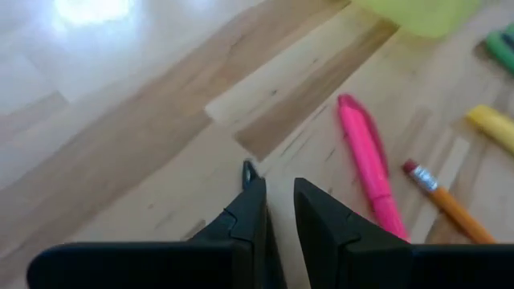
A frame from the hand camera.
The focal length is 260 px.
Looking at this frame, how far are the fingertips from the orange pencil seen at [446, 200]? 9.6 cm.
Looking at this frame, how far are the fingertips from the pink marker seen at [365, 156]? 5.5 cm.
